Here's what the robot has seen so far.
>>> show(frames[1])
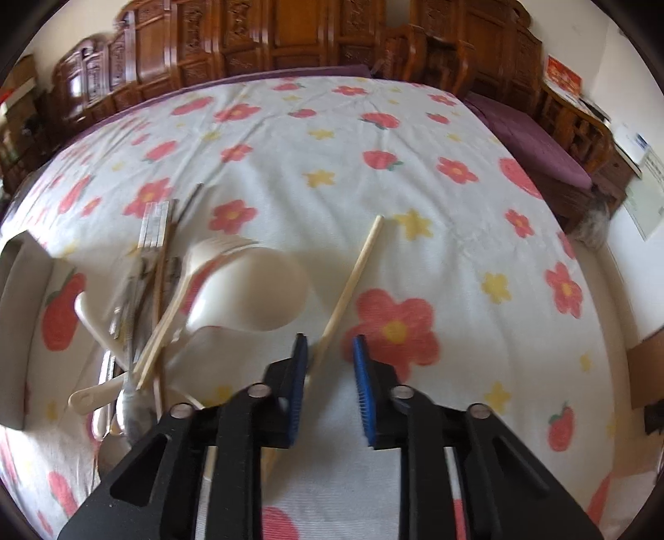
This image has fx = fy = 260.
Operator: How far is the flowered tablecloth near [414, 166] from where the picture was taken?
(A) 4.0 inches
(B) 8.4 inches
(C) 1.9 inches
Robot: B
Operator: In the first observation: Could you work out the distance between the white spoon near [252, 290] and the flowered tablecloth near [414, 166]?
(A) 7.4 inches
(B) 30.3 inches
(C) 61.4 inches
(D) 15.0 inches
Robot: A
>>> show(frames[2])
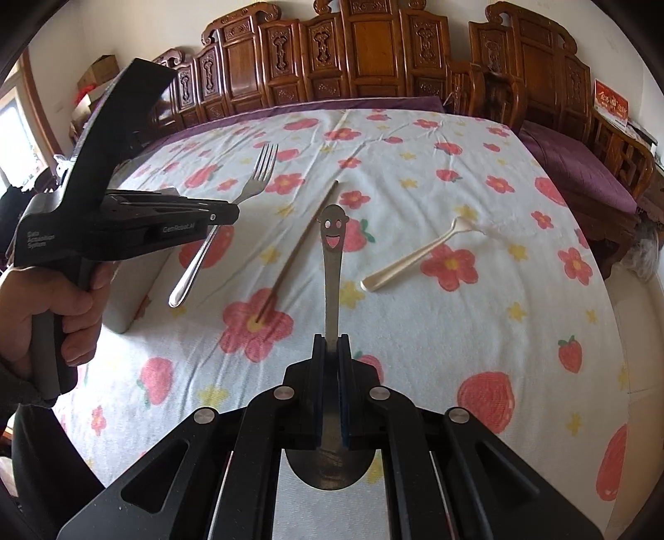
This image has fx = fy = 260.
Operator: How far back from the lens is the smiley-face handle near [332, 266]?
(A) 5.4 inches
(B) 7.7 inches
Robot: A
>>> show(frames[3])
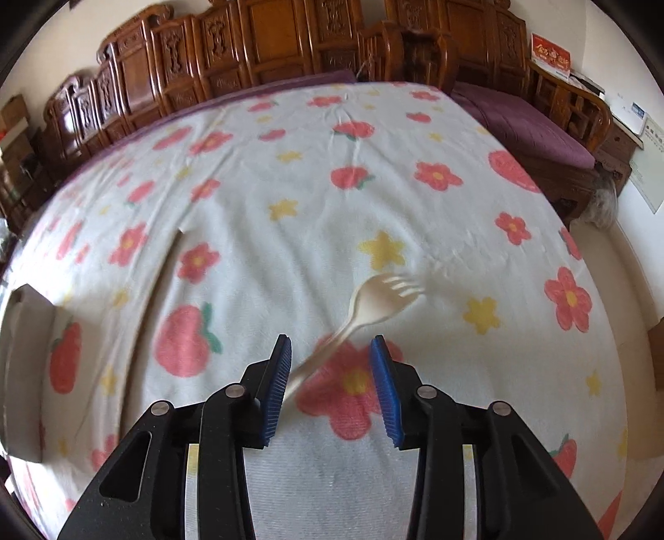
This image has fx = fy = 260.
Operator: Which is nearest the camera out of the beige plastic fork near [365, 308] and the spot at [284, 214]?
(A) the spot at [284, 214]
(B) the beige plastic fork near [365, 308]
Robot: B
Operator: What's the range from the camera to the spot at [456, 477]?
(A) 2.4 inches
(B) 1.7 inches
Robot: B
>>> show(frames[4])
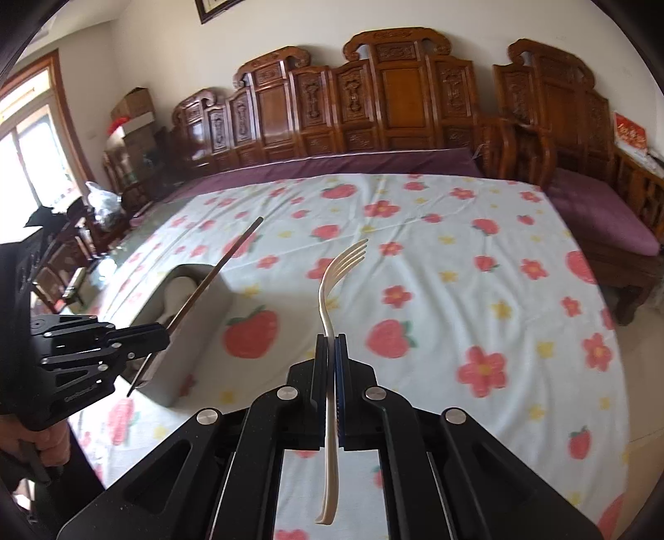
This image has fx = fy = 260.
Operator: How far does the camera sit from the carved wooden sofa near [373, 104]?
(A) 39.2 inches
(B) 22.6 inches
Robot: A
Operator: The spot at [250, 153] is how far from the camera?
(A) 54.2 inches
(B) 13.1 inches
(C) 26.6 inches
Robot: A
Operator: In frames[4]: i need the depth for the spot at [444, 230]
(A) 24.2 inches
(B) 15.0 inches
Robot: B
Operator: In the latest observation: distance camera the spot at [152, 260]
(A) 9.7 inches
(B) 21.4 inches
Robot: B
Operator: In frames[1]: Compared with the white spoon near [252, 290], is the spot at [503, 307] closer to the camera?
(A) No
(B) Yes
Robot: A
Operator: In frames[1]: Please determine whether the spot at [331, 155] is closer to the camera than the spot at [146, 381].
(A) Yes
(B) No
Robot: B
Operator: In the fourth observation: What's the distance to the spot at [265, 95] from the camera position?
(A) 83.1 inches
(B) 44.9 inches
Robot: B
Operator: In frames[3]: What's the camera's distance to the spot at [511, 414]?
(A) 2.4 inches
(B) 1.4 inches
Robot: A
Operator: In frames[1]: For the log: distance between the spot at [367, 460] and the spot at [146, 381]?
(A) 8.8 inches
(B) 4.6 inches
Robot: B
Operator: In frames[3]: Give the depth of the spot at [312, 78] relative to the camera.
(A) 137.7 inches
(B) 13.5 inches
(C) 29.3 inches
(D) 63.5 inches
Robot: C
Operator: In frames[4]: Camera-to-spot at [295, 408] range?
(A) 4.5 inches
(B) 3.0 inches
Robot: B
